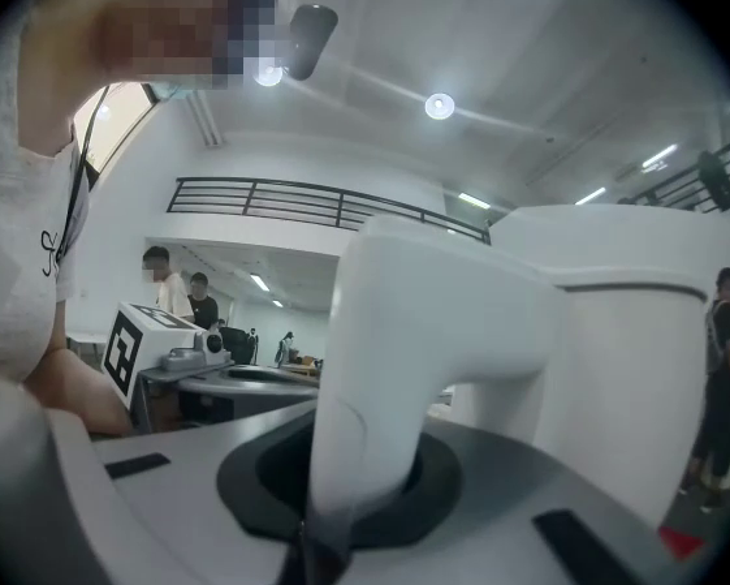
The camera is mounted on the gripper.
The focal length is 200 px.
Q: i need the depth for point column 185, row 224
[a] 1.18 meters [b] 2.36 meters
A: [b]
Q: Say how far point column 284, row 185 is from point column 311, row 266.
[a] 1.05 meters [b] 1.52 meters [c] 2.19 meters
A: [b]
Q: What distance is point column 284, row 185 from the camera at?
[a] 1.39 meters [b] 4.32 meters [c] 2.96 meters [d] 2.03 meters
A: [c]
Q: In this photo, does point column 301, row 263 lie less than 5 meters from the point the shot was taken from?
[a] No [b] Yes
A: [b]
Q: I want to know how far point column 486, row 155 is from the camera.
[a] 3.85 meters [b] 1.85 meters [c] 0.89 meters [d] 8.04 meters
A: [a]
